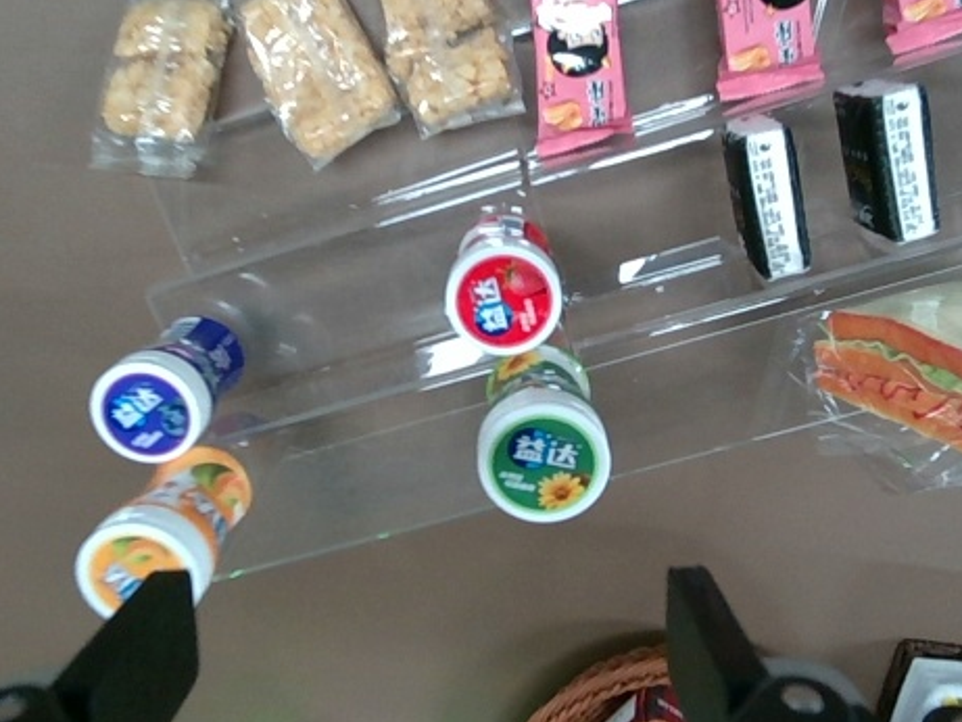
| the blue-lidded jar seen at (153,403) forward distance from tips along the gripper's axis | 0.238m |
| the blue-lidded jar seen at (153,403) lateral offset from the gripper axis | 0.157m to the left |
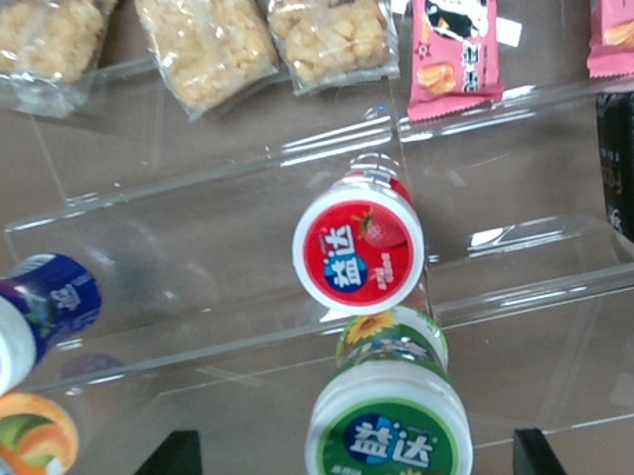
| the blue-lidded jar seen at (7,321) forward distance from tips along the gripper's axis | 0.081m |
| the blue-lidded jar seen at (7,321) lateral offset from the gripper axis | 0.164m to the left |
